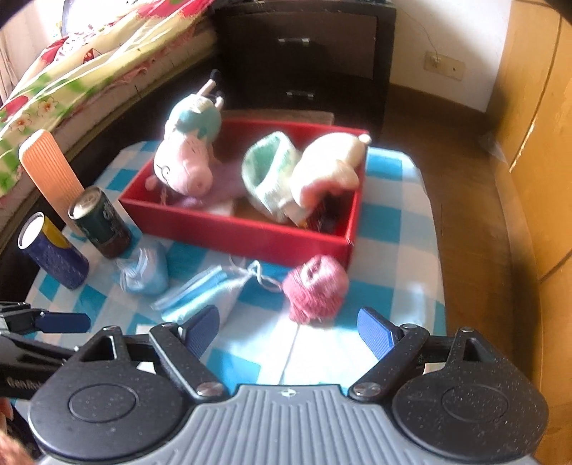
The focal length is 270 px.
(1) is the point at (372, 123) nearer to camera compared to the point at (194, 163)
Reply YES or NO.
Solution: NO.
(2) Point to the checked table, then give the depth in cm.
Solution: (393, 229), 30 centimeters
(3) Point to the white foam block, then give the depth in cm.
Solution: There isn't a white foam block in this view.
(4) Does the point at (245, 27) appear deeper in the image than the pink yarn ball? Reply YES or NO.
Solution: YES.
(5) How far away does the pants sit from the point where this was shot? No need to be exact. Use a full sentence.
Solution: The camera can't see the pants from here.
